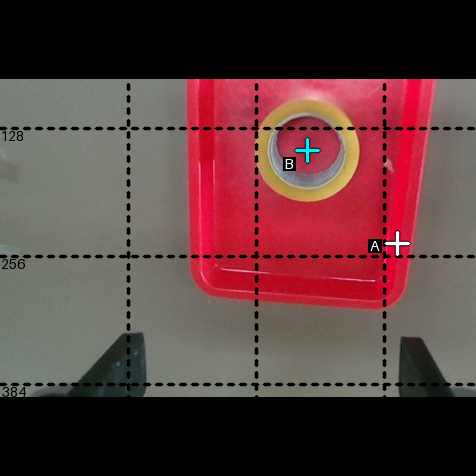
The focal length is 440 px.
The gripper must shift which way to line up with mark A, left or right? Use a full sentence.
In the photo, mark A is found to the right of the gripper.
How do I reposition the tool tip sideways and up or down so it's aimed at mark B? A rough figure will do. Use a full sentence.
To face mark B head-on, the hand should translate 2 cm to the right and 6 cm up.
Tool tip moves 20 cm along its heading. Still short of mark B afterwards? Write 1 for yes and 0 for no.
1
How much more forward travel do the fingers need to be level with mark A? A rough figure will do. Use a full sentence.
Looking down the gripper's axis, the fingertips are behind mark A by 35 cm.
